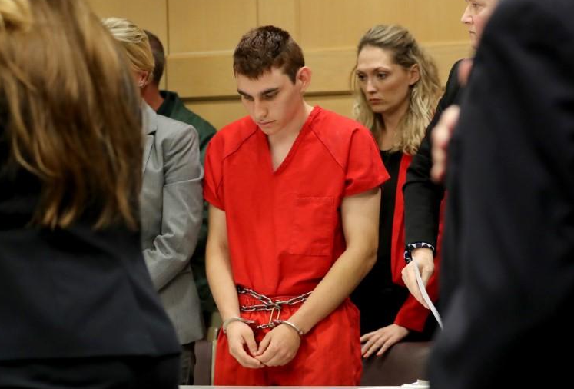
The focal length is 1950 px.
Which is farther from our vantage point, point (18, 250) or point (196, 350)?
point (196, 350)

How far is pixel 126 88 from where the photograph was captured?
2.58 m

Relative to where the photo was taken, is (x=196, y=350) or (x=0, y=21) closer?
(x=0, y=21)

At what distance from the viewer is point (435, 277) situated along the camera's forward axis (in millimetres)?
5832

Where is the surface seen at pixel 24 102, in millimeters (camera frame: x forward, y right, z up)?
(2383, -321, 112)

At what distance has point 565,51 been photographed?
1.49 meters

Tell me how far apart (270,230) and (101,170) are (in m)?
3.24

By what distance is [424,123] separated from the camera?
6465 millimetres

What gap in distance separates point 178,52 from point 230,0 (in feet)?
1.25

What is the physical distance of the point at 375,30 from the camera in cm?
679

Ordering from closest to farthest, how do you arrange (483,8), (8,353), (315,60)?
(8,353), (483,8), (315,60)

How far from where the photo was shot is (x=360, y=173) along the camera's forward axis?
5664mm

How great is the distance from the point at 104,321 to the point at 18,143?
0.24m

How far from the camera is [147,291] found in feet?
8.26

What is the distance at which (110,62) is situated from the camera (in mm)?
2528

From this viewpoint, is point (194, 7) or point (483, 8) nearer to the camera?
point (483, 8)

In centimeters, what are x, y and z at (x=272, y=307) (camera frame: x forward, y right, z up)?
(560, -4, -32)

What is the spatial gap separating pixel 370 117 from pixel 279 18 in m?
1.71

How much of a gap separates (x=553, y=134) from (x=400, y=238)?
466 cm

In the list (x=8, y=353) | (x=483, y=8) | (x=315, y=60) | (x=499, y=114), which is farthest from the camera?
(x=315, y=60)

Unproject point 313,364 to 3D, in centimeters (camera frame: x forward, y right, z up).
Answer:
(546, 8, -48)

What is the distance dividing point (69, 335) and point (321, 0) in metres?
5.94

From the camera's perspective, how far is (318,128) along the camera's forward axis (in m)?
5.81
